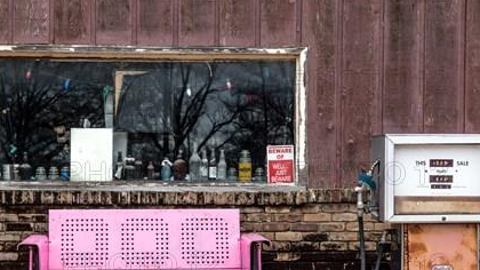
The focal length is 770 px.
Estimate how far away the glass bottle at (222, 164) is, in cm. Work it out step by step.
Edge pixels: (222, 148), (221, 180)
Actual size ≈ 28.7 cm
Size in the image = √((222 − 221)² + (180 − 148)²) = 32 px
Depth = focal length × actual size ÷ size in the image = 770 × 28.7 ÷ 32 = 690.6 cm
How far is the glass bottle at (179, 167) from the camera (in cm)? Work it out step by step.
Edge pixels: (180, 150), (180, 180)
Actual size ≈ 27.0 cm
Size in the image = 180 − 150 = 30 px
Depth = focal length × actual size ÷ size in the image = 770 × 27.0 ÷ 30 = 693.0 cm
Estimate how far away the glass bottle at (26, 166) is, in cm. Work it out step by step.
Edge pixels: (25, 151), (25, 180)
Actual size ≈ 26.0 cm
Size in the image = 180 − 151 = 29 px
Depth = focal length × actual size ÷ size in the image = 770 × 26.0 ÷ 29 = 690.3 cm
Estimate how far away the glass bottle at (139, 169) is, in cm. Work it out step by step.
Edge pixels: (138, 160), (140, 179)
Actual size ≈ 17.6 cm
Size in the image = √((140 − 138)² + (179 − 160)²) = 19 px
Depth = focal length × actual size ÷ size in the image = 770 × 17.6 ÷ 19 = 713.3 cm
